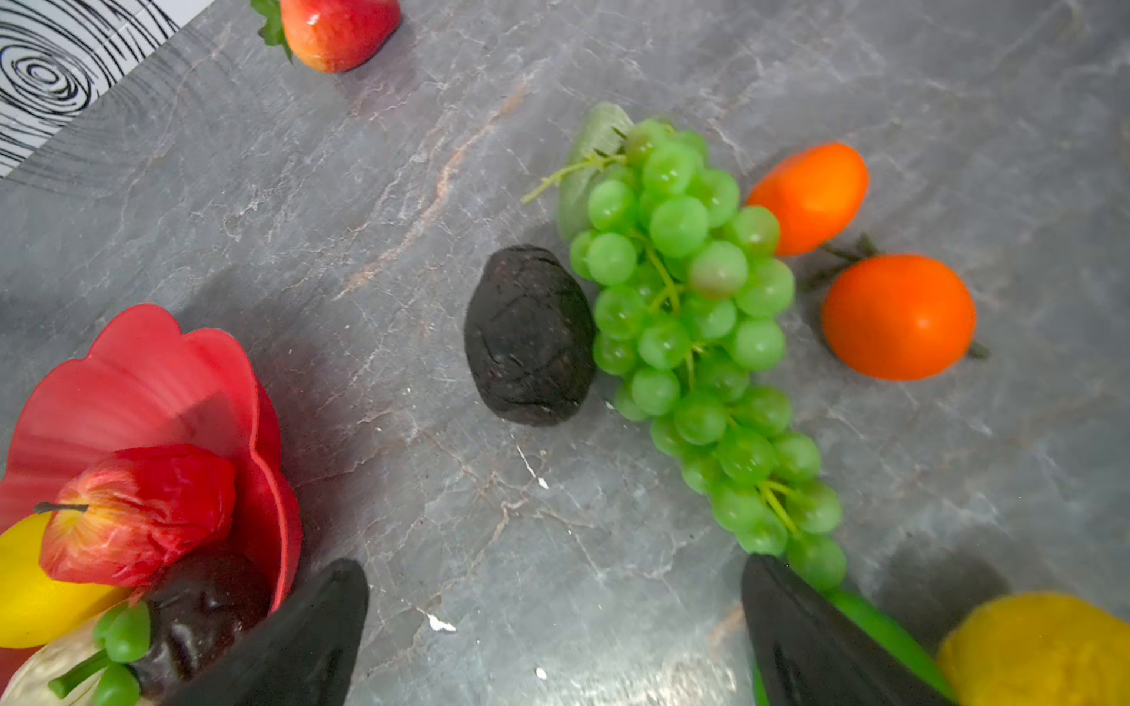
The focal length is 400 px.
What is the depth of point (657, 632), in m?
0.17
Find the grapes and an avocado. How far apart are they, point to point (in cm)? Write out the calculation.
Grapes: pixel (690, 306), depth ≈ 14.2 cm
Avocado: pixel (528, 335), depth ≈ 15.2 cm
Offset in the image plane ≈ 6.0 cm
Depth offset = 15.2 − 14.2 = 1.0 cm
Total distance = √(offset in the image plane² + depth offset²) = √(6.0² + 1.0²) = 6.1 cm
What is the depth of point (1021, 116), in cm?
16.1
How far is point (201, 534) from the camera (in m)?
0.21
